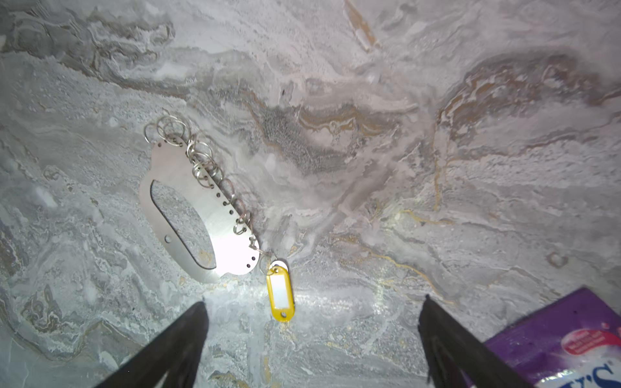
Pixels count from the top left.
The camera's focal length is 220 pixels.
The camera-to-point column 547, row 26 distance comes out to 17.3 centimeters.
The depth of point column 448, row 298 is 18.5 centimeters.
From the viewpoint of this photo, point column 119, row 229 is 22.8 centimeters away.
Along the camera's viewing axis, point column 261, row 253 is 20.7 centimeters out.
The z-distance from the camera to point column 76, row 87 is 23.5 centimeters.
